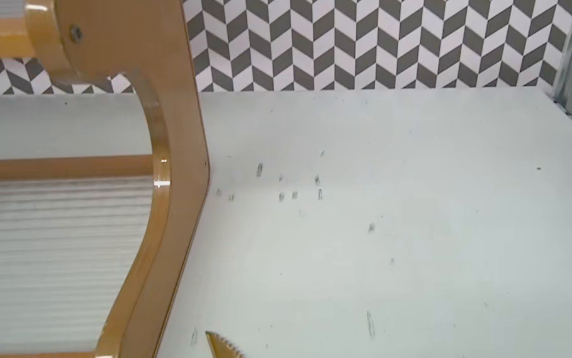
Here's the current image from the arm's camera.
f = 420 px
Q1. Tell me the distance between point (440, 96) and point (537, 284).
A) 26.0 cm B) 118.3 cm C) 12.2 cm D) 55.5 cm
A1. A)

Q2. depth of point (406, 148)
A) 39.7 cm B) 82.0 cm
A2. A)

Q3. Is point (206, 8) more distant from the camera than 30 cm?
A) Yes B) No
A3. A)

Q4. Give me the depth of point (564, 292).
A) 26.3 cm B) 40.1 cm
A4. A)

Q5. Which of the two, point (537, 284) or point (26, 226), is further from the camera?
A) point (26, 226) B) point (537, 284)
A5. A)

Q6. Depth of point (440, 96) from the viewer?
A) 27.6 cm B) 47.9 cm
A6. B)

